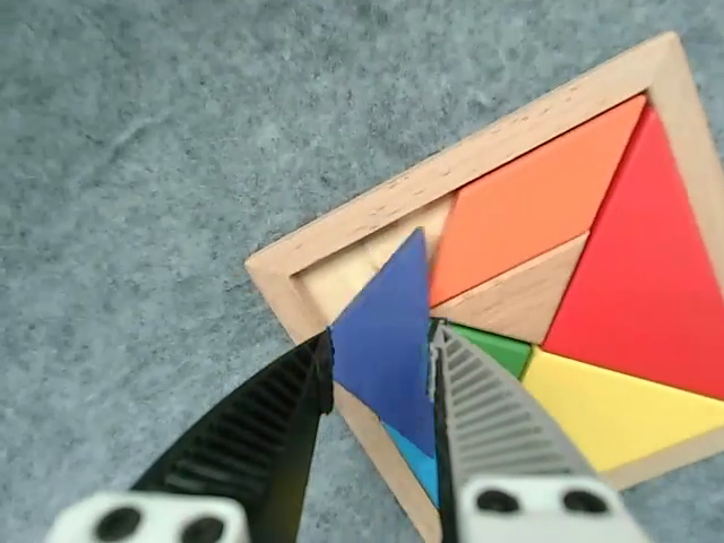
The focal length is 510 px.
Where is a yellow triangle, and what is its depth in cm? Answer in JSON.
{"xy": [611, 408], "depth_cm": 15.0}
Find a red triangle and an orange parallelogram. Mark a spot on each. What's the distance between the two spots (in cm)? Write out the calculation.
Red triangle: pixel (645, 260), depth ≈ 13.5 cm
Orange parallelogram: pixel (532, 204), depth ≈ 13.1 cm
Offset in the image plane ≈ 3.4 cm
Depth offset = 13.5 - 13.1 = 0.4 cm
Distance = sqrt(offset in the image plane^2 + depth offset^2) = sqrt(3.4^2 + 0.4^2) = 3.4 cm
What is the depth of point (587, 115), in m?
0.125
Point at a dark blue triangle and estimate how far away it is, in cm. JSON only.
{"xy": [390, 341], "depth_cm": 12.8}
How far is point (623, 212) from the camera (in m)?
0.131
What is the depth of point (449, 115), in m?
0.136
